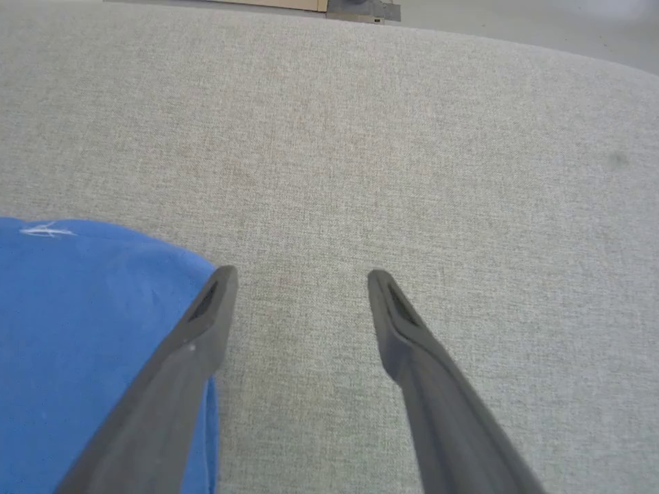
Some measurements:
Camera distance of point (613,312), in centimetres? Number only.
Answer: 18.1
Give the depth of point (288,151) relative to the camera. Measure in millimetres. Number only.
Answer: 178
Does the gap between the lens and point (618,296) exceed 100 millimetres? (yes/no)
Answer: Yes.
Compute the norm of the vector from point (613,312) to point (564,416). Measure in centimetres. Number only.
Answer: 6.0
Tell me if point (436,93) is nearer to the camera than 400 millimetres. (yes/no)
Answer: Yes.
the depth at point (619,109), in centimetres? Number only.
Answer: 23.4
